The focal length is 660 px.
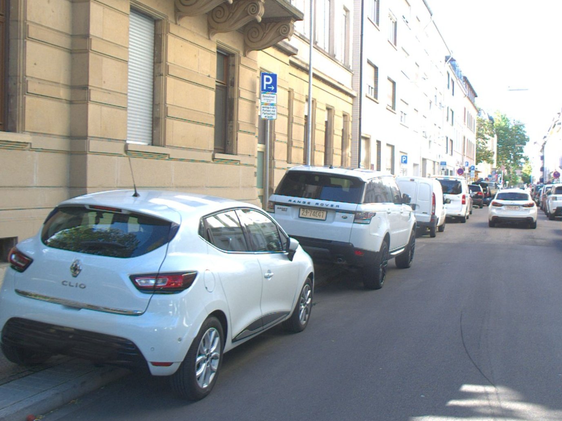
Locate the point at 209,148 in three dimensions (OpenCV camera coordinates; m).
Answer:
(-1.38, -1.16, 12.80)

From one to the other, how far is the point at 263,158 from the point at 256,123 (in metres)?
1.99

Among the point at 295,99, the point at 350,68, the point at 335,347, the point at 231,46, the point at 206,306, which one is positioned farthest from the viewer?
the point at 350,68

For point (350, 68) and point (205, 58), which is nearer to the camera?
point (205, 58)

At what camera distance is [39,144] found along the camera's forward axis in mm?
8748

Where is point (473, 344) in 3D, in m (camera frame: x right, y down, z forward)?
(1.97, 1.31, 6.71)

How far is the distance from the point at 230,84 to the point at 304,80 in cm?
673

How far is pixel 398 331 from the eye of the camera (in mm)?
7431

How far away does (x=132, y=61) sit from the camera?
10617 millimetres

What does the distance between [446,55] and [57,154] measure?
51.4 metres

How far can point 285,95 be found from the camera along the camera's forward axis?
17.6m

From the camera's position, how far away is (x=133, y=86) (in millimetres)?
10658

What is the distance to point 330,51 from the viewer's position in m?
23.7

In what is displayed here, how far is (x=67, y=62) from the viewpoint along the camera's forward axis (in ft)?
30.3

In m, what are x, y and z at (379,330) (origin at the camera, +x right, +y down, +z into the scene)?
(1.11, 1.29, 7.45)

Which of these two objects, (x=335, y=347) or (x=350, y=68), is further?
(x=350, y=68)

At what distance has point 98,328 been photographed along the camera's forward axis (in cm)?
467

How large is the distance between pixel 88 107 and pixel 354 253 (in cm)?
432

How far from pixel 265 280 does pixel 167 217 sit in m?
1.40

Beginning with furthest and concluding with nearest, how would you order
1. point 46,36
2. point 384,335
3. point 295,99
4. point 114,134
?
1. point 295,99
2. point 114,134
3. point 46,36
4. point 384,335

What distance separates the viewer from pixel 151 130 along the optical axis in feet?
36.7

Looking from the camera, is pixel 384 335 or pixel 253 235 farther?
pixel 384 335

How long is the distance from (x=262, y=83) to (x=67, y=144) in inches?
243
